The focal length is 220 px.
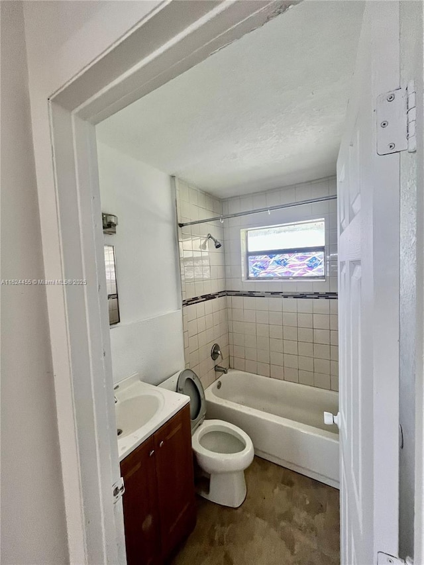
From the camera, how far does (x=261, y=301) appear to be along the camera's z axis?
2.49 m

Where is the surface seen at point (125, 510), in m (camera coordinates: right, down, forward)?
(-0.38, 0.99, 0.97)

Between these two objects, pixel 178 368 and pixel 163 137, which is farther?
pixel 178 368

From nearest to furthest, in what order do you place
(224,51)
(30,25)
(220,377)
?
(30,25)
(224,51)
(220,377)

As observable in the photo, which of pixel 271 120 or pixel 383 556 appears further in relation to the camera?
pixel 271 120

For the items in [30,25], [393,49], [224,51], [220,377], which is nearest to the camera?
[393,49]

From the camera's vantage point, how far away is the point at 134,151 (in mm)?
1507

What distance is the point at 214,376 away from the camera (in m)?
2.40

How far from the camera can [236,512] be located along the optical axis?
58.4 inches

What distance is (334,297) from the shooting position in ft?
6.93

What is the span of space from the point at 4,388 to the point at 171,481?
115cm

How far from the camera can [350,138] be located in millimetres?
646

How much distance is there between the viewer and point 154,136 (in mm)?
1344

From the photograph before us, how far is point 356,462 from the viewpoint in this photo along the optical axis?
23.1 inches

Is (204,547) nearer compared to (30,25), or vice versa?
(30,25)

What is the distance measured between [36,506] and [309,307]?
2.23 metres

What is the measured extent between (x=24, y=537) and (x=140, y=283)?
1.26 metres

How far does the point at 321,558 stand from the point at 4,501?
165cm

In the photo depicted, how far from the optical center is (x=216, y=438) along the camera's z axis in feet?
5.82

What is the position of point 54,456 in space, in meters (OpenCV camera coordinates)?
(-0.41, 0.45, 0.58)

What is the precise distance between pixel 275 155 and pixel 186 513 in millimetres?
2428

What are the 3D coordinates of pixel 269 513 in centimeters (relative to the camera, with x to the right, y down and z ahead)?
(38, 151, 147)

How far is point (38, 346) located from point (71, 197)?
0.38 metres
